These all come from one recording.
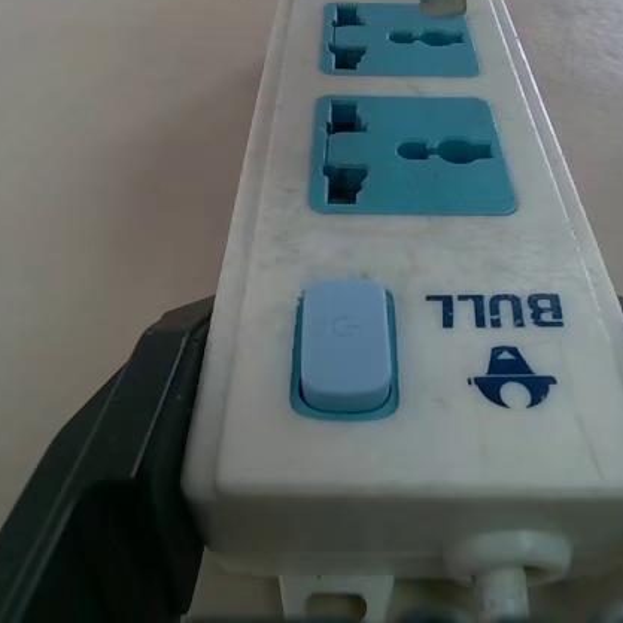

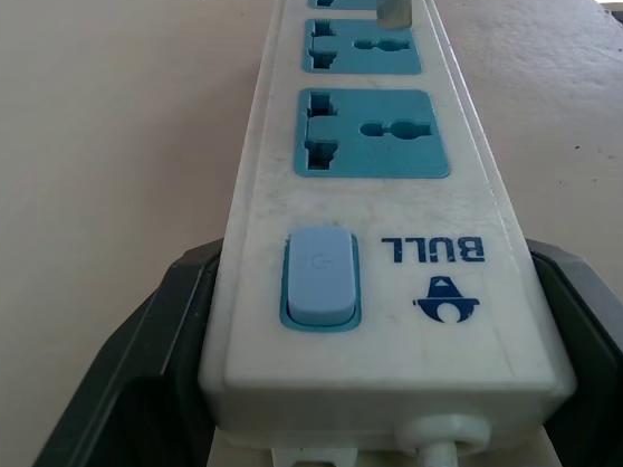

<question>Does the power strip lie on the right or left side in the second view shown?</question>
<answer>right</answer>
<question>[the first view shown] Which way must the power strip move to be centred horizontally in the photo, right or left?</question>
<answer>left</answer>
